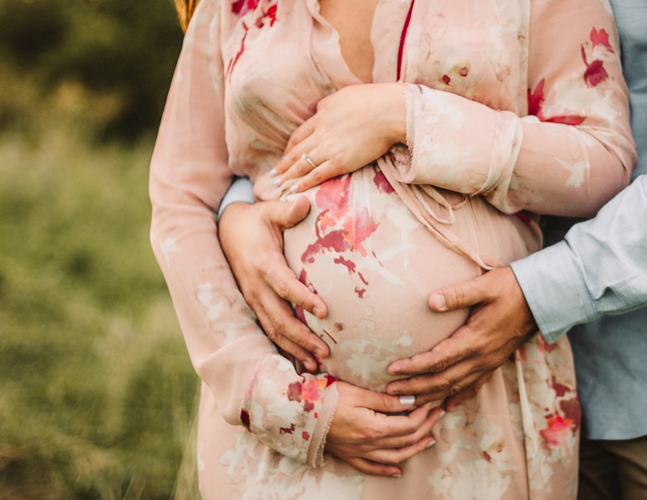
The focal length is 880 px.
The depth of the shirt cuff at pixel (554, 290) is 35.2 in.
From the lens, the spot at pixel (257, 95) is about 38.4 in away.
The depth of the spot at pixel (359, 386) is 37.6 in.
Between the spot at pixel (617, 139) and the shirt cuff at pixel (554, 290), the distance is 6.7 in.
